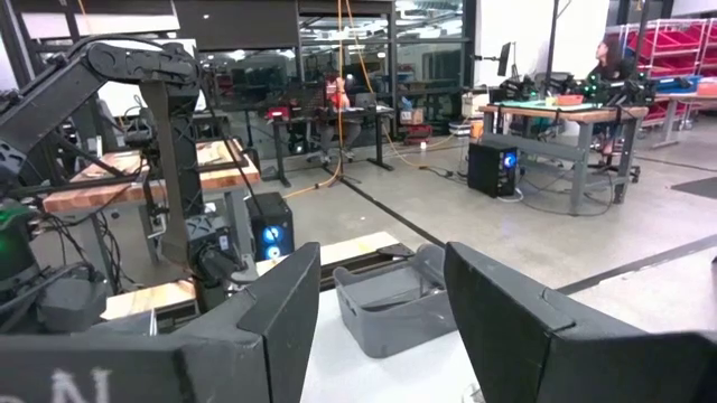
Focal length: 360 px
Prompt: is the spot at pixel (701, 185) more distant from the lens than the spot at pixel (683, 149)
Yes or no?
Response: no

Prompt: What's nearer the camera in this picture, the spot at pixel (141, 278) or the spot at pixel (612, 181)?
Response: the spot at pixel (141, 278)

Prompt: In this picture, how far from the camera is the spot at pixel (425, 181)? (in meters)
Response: 3.94 meters

